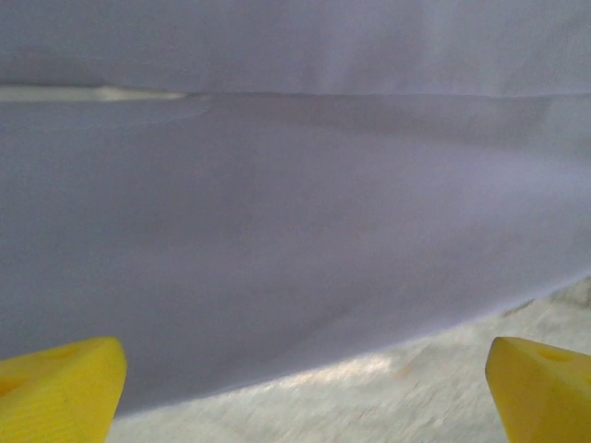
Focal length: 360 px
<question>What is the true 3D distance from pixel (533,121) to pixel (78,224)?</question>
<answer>8.9 inches</answer>
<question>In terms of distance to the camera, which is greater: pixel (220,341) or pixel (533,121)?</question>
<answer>pixel (533,121)</answer>
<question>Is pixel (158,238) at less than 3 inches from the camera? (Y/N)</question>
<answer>N</answer>
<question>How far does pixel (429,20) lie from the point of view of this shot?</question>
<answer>6.8 inches</answer>
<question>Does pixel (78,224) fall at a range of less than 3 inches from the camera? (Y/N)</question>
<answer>N</answer>
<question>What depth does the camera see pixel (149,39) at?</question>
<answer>5.5 inches</answer>
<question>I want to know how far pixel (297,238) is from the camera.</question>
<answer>6.4 inches</answer>
